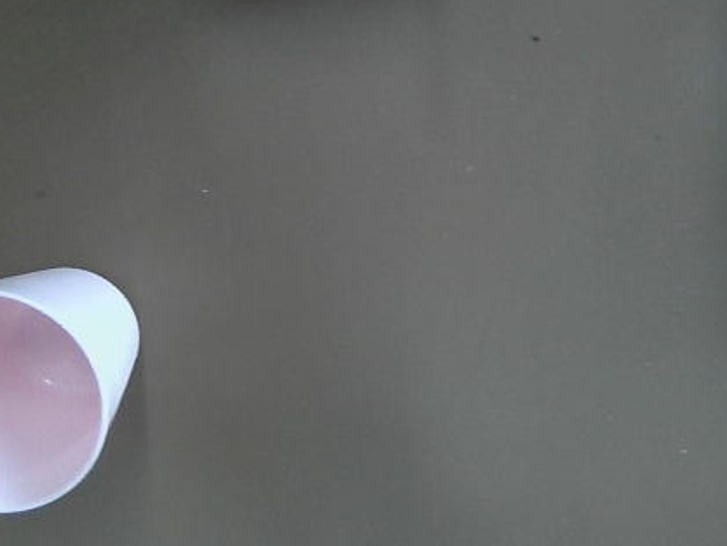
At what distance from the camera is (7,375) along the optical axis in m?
0.334

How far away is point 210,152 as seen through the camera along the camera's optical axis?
0.330 m

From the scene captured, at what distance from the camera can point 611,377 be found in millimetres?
352

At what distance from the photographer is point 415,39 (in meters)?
0.322

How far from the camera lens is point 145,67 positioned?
0.323 meters

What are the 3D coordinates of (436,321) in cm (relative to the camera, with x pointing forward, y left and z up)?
(34.6, -3.1, -2.1)

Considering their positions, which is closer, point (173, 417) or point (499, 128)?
point (499, 128)

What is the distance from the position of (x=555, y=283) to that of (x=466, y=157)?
0.217 ft

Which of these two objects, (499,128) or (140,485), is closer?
(499,128)

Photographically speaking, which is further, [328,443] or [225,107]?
[328,443]

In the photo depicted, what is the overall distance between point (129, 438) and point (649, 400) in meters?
0.228

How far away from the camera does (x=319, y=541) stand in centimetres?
36.5

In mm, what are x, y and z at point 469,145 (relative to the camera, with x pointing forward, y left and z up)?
(331, -44, 53)

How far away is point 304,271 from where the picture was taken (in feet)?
1.119

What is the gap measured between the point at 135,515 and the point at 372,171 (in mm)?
185

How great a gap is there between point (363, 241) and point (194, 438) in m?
0.114

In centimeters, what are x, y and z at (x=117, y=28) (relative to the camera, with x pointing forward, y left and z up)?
(32.0, 9.8, 9.7)

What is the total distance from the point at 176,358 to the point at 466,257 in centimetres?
13.1

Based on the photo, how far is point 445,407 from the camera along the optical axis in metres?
0.354

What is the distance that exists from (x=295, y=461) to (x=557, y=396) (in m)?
0.118

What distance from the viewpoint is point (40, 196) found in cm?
33.3
